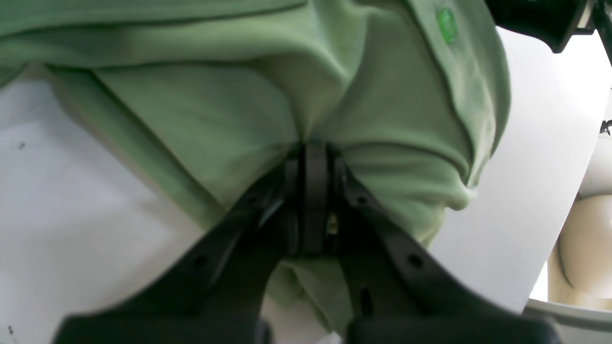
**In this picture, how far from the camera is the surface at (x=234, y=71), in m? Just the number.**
0.11

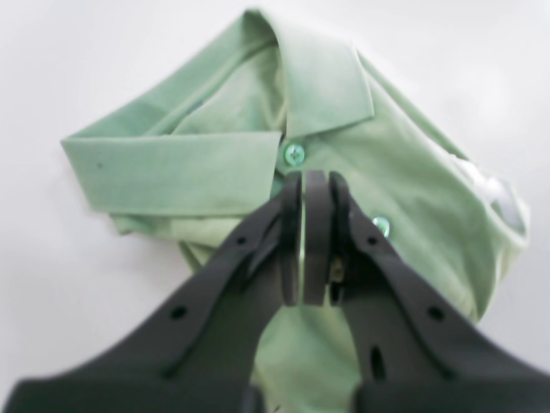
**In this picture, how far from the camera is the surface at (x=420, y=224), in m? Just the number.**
0.18

